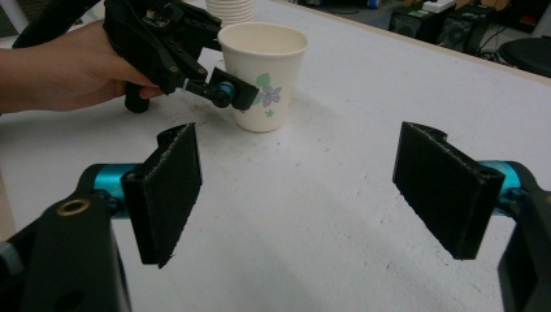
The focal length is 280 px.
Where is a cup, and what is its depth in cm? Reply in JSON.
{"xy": [267, 69], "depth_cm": 22.2}
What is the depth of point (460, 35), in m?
1.415
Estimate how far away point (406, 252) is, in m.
0.180
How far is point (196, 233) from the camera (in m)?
0.194
